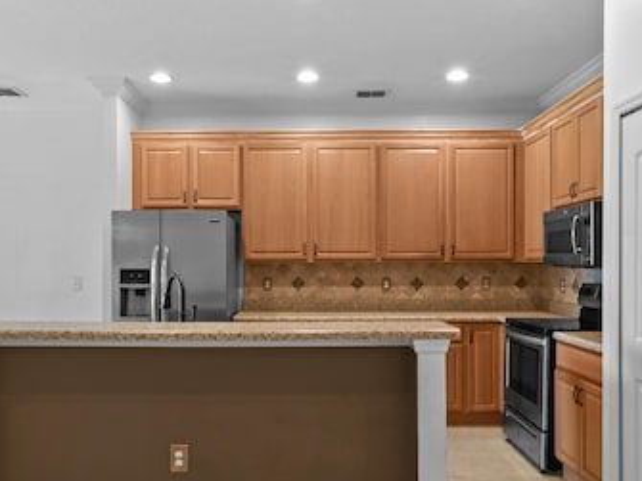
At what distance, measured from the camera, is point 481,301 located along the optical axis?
599cm

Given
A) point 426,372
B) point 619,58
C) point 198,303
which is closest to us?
point 426,372

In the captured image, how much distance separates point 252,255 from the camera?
5.57 metres

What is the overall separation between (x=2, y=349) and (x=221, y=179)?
295cm

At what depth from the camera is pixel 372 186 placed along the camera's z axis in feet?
18.4

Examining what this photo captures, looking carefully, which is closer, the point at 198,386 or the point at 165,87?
the point at 198,386

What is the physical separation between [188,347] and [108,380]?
0.37 m

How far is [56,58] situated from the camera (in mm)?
4647

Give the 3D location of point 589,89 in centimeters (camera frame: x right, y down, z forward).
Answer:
(159, -89, 421)

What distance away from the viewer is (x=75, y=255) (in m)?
5.83

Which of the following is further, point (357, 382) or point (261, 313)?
point (261, 313)

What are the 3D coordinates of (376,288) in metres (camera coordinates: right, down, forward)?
(0.48, 0.42, 5.98)

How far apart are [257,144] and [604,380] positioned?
335 centimetres

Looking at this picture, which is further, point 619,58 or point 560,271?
point 560,271

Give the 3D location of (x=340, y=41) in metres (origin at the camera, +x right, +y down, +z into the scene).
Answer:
(0.11, -1.24, 4.38)

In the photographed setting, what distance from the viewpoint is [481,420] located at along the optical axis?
5.33 meters

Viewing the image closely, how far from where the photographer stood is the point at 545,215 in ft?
16.0

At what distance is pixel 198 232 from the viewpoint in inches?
199

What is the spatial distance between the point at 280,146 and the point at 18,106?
231 cm

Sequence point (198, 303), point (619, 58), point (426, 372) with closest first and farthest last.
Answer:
point (426, 372)
point (619, 58)
point (198, 303)

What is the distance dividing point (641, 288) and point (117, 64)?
3.62m

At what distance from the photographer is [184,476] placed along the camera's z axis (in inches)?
112

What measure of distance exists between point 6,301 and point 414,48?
398 cm
